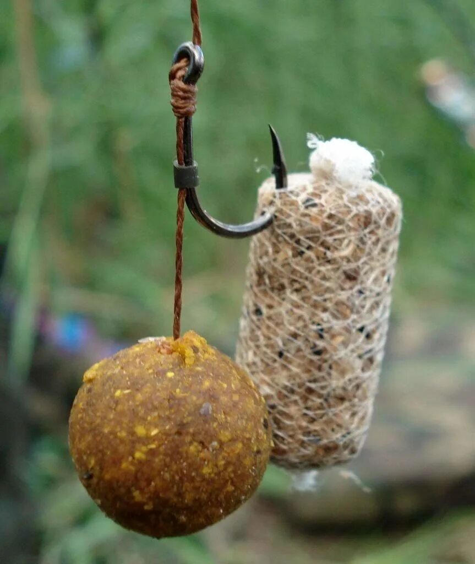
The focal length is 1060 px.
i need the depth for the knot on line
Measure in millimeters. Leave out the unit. 91
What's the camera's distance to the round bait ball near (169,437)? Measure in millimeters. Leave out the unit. 90
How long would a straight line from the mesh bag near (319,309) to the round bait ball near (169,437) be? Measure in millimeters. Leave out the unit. 22
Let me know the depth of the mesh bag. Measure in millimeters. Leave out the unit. 103
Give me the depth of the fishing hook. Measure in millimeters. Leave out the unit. 93
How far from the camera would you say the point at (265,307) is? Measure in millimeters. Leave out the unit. 107
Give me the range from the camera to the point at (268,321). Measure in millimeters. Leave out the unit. 106
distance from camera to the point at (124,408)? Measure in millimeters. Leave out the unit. 90
